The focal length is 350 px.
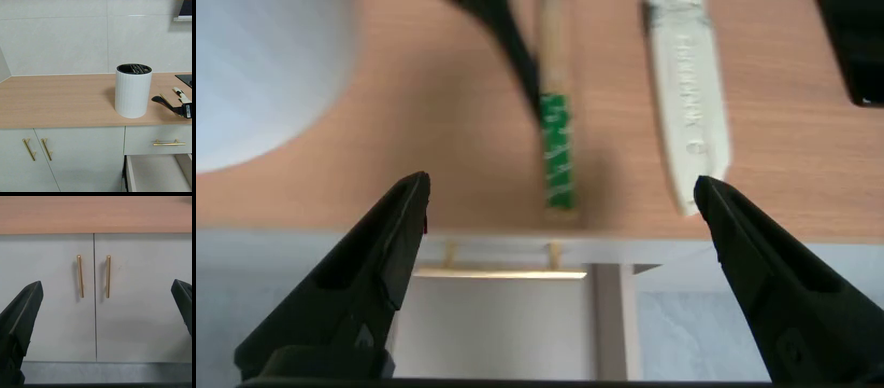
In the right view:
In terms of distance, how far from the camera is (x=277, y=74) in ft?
0.580
